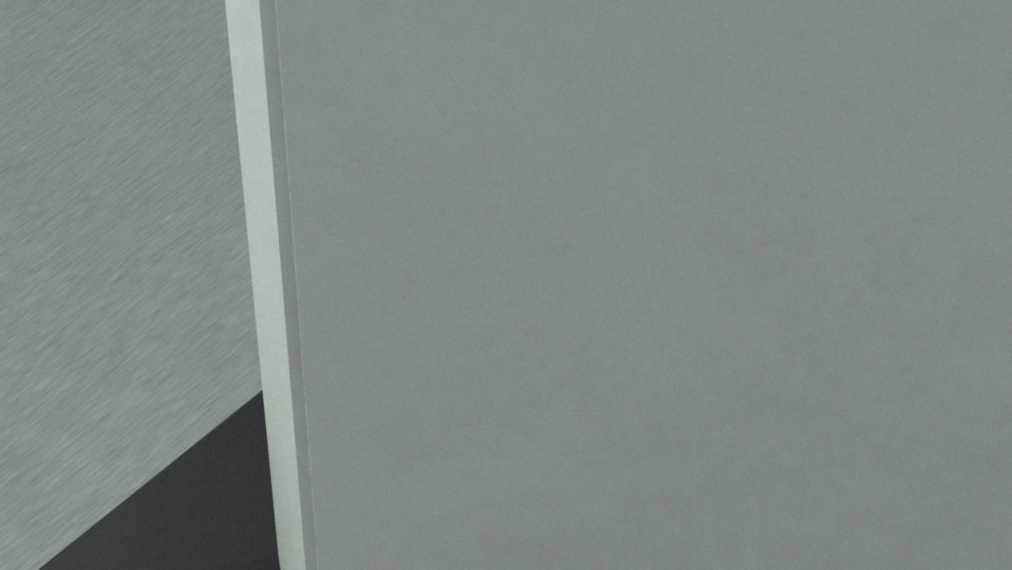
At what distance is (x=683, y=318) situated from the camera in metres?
0.851

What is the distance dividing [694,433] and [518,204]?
0.480ft

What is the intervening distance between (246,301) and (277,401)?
1.604 m

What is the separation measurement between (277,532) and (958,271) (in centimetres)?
59.9

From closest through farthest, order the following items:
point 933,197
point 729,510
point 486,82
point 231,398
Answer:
point 486,82 → point 933,197 → point 729,510 → point 231,398

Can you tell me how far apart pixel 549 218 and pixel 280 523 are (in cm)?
51.0

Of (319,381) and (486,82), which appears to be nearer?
(486,82)

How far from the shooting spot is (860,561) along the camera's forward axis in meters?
0.990

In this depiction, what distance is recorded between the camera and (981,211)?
83.2 cm

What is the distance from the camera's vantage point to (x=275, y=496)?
1303mm

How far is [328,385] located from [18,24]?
2.066 m

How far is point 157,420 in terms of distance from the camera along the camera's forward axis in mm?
2544

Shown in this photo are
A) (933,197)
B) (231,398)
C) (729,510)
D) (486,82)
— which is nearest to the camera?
(486,82)

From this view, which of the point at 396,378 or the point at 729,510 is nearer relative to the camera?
the point at 396,378

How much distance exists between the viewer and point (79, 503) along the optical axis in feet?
8.162

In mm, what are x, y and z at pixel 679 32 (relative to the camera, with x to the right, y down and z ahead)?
(47, -69, 743)

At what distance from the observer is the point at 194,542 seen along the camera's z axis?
1426 millimetres

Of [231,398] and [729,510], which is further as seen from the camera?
[231,398]

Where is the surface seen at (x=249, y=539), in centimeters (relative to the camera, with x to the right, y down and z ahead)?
(-13.4, 13.3, 142.8)

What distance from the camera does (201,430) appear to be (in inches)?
99.94

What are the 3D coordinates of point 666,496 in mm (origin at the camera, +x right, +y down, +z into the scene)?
(55, 72, 933)

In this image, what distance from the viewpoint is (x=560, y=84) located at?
0.752 meters

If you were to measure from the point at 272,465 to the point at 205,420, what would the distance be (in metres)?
1.277
